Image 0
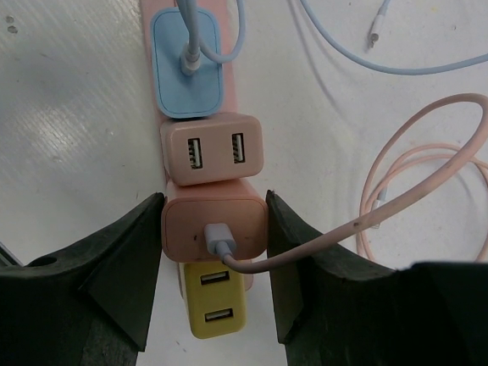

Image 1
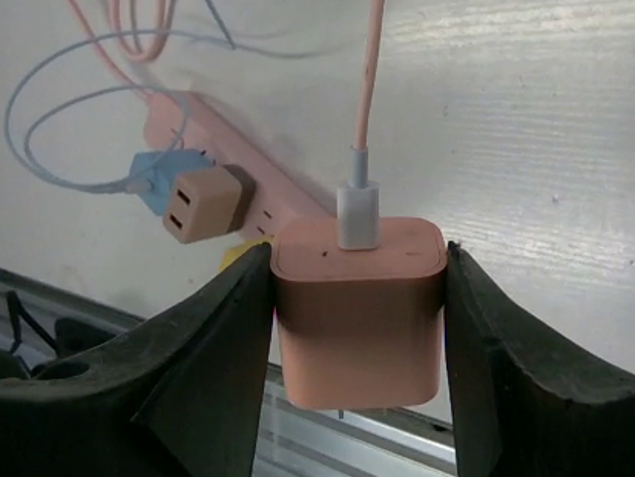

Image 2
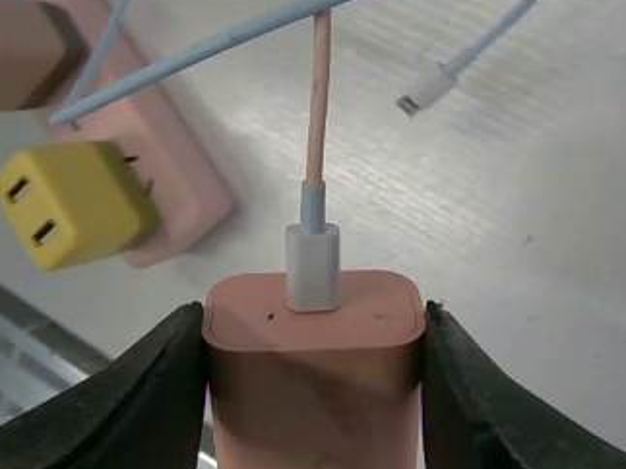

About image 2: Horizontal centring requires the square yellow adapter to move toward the right.
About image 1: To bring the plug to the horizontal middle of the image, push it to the right.
